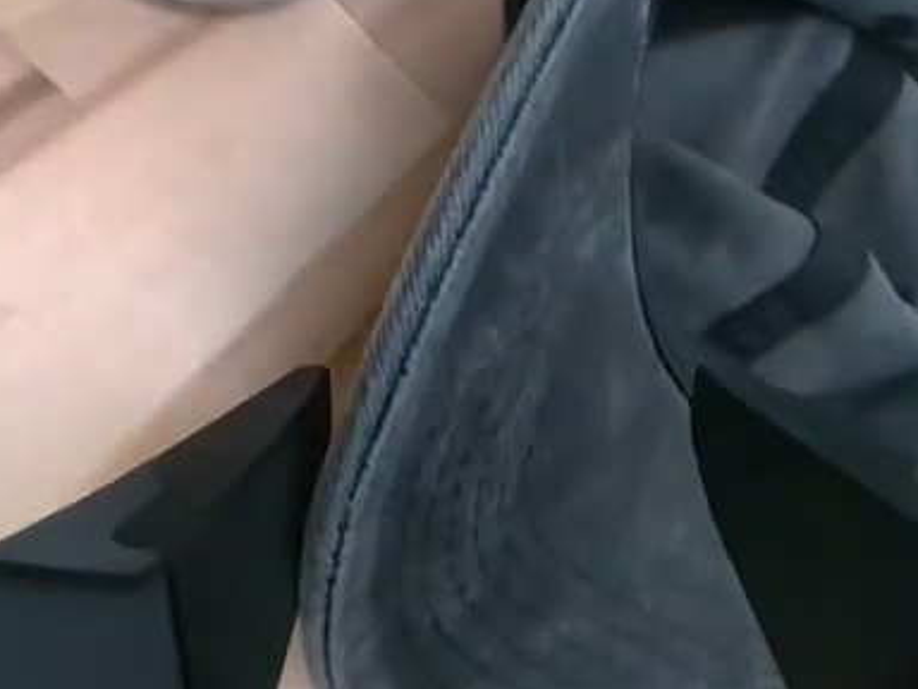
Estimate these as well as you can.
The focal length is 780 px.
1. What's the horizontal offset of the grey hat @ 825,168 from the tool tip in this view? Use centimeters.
7.5 cm right or so.
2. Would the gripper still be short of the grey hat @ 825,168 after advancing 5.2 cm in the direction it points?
Yes
